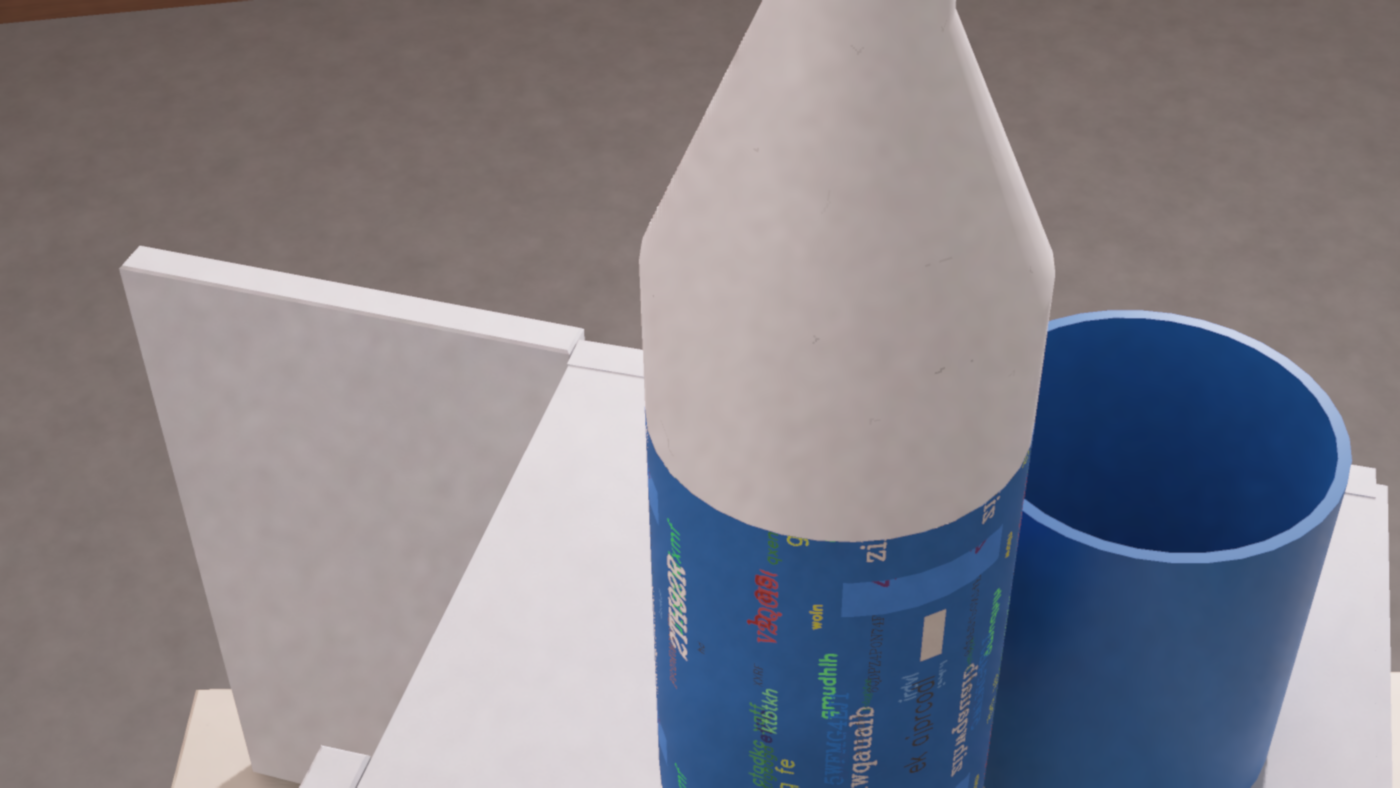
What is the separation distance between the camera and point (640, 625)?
0.52 m

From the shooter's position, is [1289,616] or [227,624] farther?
[227,624]

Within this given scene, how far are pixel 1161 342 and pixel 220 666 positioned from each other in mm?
1575

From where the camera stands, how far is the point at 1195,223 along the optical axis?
8.082 ft

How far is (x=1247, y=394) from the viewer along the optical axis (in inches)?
18.35

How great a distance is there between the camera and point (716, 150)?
316 mm

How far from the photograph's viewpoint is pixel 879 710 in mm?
368

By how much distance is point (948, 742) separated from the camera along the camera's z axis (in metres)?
0.39

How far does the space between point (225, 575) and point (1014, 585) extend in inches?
16.42

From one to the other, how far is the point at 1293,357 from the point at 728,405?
2.05 m

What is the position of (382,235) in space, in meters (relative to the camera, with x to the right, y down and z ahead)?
(-0.420, -0.210, 2.463)

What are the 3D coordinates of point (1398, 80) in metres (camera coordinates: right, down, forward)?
(1.025, -0.460, 2.731)

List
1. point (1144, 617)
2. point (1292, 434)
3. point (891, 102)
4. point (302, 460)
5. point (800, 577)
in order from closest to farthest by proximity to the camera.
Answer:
1. point (891, 102)
2. point (800, 577)
3. point (1144, 617)
4. point (1292, 434)
5. point (302, 460)

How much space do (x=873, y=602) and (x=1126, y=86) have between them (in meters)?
2.50

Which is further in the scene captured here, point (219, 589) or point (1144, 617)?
point (219, 589)

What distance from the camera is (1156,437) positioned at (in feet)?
1.61

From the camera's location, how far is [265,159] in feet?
8.55

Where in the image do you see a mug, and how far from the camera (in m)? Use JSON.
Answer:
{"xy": [1156, 624], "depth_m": 0.415}
